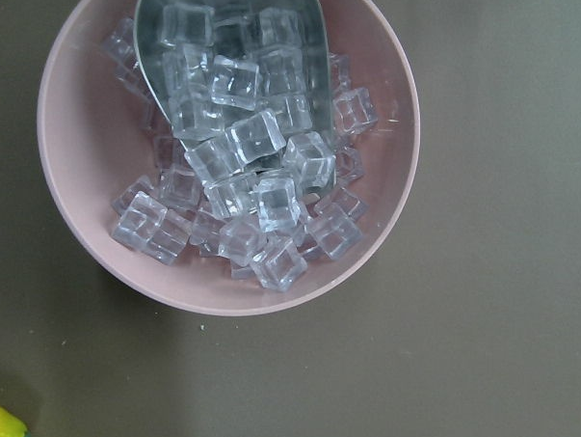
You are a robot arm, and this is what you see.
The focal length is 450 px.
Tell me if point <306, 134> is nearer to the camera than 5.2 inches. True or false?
false

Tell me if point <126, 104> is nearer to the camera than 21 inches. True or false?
true

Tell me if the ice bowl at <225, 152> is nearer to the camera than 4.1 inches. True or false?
false

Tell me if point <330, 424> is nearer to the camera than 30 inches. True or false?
true

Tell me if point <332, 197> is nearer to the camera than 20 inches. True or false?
true

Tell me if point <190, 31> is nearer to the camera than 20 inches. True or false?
true

